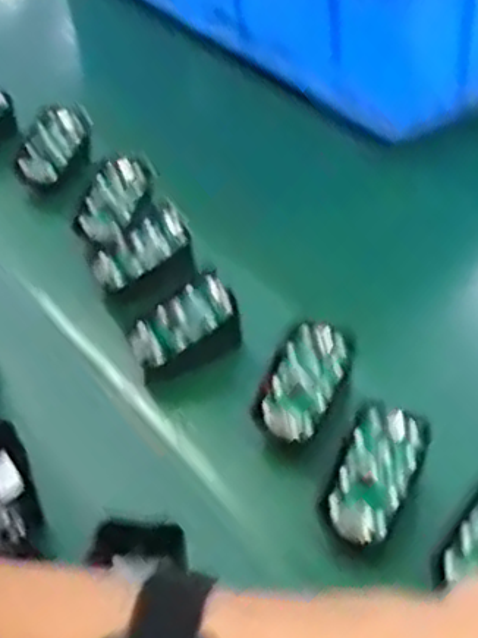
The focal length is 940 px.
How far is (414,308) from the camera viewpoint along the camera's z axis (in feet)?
3.217

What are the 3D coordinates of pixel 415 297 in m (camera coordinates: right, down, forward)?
(0.183, -0.023, 0.970)

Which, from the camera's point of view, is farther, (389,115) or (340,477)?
(389,115)

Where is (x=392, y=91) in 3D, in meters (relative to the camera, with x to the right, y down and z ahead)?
(0.121, -0.180, 0.746)

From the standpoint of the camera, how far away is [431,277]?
0.963 metres

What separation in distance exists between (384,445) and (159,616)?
22.1cm

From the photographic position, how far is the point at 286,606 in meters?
0.301

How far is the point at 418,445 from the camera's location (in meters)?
0.472

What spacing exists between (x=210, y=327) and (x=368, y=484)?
0.154 meters

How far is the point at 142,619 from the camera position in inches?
11.00

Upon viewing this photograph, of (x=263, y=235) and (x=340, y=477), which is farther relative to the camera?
(x=263, y=235)

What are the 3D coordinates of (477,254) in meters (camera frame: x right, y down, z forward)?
(0.247, -0.067, 0.966)

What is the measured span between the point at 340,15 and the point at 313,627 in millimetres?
537

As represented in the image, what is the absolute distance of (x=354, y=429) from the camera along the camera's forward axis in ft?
1.574

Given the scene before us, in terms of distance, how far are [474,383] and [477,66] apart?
43.0cm

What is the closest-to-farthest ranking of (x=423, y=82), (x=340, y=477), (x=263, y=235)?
(x=340, y=477) → (x=423, y=82) → (x=263, y=235)

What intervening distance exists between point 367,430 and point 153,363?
14.8 centimetres

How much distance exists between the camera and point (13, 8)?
212.1 centimetres

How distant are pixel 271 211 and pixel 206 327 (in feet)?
0.958

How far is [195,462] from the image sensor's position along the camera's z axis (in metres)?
0.577

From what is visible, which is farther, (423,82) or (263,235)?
(263,235)

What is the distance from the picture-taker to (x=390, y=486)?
462mm

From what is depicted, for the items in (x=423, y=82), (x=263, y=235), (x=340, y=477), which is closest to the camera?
(x=340, y=477)
